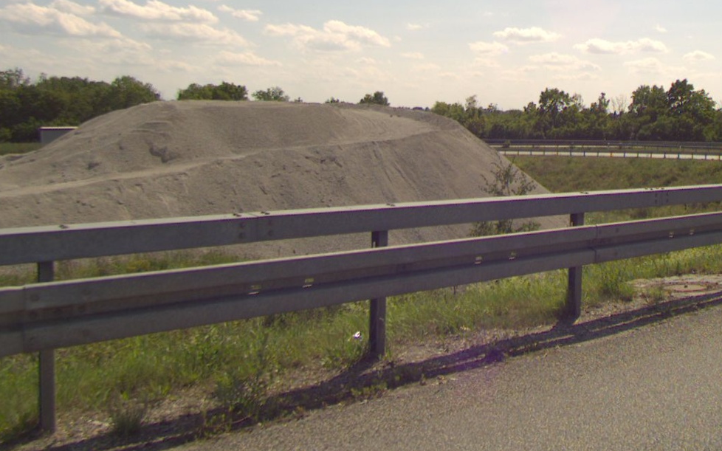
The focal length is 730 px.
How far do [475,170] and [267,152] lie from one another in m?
13.6

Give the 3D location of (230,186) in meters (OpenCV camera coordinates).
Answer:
(-6.71, -2.07, 39.93)

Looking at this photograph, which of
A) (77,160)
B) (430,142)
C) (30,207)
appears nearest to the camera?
(30,207)

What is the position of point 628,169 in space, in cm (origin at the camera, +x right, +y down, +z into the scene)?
(2790, -545, 7364)

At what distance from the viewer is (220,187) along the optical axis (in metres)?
39.7

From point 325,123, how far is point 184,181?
1726cm

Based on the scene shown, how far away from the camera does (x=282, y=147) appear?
43.8 metres

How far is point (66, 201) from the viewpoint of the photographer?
1407 inches

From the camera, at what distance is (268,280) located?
109 feet

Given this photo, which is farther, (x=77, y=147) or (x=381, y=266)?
(x=77, y=147)

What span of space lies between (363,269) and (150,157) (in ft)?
53.4

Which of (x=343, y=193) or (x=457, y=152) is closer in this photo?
(x=343, y=193)

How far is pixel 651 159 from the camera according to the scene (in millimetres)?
75672

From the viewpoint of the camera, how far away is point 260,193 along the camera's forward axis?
1583 inches

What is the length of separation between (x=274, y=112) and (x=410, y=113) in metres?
14.5

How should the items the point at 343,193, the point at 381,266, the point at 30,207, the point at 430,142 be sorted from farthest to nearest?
the point at 430,142 > the point at 343,193 > the point at 381,266 > the point at 30,207

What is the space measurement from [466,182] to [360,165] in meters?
6.96

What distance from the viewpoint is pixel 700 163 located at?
69.6m

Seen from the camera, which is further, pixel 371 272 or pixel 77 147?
pixel 77 147

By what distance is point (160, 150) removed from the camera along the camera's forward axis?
46267 mm

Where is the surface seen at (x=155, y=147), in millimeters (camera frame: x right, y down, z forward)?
(-12201, -4643, 46370)

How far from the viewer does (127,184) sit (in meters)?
37.8

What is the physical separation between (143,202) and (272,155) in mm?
8368
